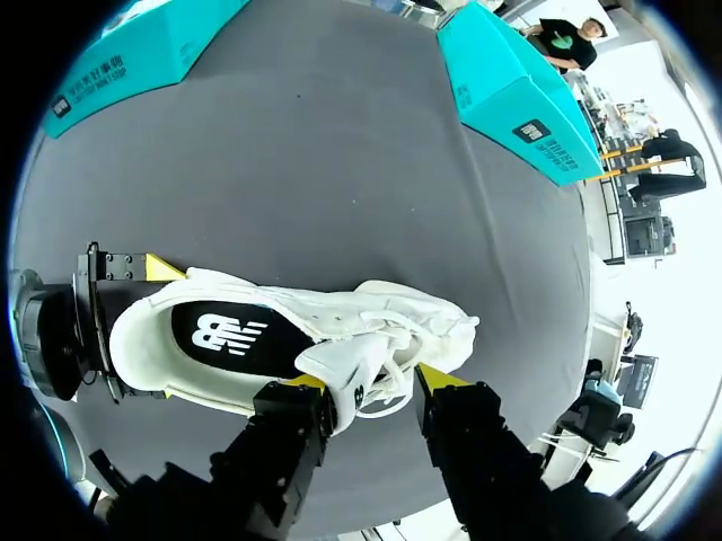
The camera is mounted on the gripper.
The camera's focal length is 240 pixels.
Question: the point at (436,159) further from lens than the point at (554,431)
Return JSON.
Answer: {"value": false}

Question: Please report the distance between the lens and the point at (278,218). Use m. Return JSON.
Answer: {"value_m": 0.196}

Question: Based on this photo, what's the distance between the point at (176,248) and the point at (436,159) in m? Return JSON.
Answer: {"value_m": 0.305}

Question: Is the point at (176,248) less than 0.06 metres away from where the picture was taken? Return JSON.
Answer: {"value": false}

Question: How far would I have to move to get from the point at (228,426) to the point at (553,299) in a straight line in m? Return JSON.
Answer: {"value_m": 0.566}

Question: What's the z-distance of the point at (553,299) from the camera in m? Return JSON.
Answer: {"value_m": 0.390}

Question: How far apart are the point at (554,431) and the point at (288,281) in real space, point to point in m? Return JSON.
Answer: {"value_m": 3.249}

